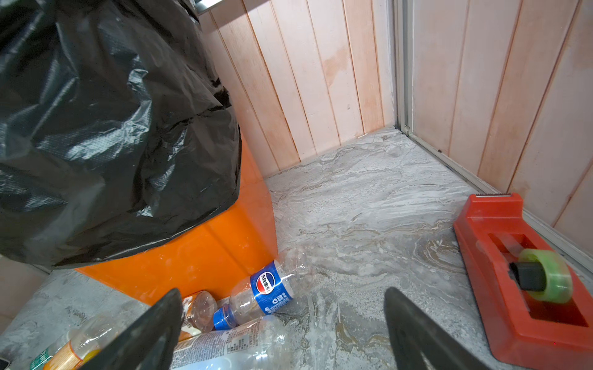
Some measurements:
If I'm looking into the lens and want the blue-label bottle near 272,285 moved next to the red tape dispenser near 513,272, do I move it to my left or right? left
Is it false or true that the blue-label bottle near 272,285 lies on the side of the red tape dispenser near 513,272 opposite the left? false
